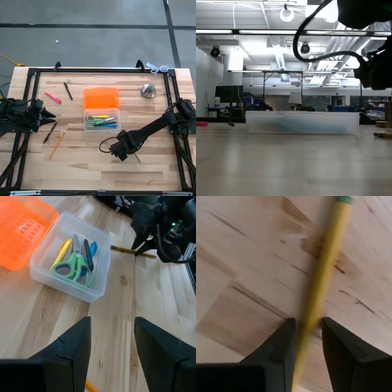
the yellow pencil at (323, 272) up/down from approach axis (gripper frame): 3 centimeters up
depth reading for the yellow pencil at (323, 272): 10 centimeters
